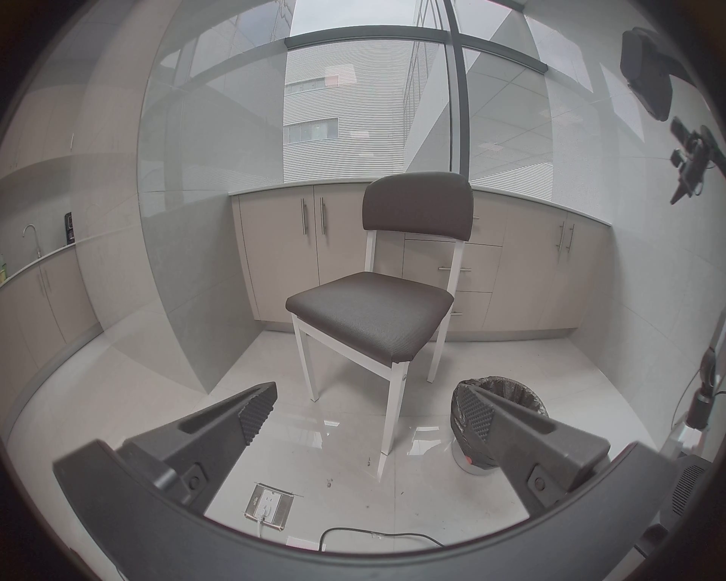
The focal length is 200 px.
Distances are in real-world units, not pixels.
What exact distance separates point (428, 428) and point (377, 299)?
0.51 metres

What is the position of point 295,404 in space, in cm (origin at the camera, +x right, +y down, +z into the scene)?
(-26.4, 44.2, 67.1)

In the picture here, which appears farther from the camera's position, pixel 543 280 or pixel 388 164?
pixel 388 164

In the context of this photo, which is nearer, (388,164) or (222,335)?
(222,335)

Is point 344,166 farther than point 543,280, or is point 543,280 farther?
point 344,166

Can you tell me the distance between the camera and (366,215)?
0.70 meters

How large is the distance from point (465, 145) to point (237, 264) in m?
1.46

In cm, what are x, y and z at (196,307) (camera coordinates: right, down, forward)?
(-65.0, 6.4, 61.6)

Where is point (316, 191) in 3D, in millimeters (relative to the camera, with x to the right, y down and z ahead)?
(-190, -402, 728)

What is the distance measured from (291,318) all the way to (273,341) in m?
0.19

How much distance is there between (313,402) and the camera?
687mm

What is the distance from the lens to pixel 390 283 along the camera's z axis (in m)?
0.63

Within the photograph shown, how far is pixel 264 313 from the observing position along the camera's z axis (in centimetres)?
99.5

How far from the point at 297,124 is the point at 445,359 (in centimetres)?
171.7

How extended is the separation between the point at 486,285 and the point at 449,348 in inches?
15.34

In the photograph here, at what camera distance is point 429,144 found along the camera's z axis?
101.6 centimetres

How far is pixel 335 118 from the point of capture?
3.310 ft

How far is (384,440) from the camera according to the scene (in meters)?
0.48

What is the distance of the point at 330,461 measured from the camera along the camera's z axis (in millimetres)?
478

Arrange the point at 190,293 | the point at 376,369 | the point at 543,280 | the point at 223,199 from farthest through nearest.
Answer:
1. the point at 543,280
2. the point at 223,199
3. the point at 190,293
4. the point at 376,369

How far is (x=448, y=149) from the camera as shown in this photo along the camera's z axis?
1.01 m

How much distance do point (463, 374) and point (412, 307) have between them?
59.3 cm

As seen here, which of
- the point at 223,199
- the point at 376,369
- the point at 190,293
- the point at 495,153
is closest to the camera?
the point at 376,369
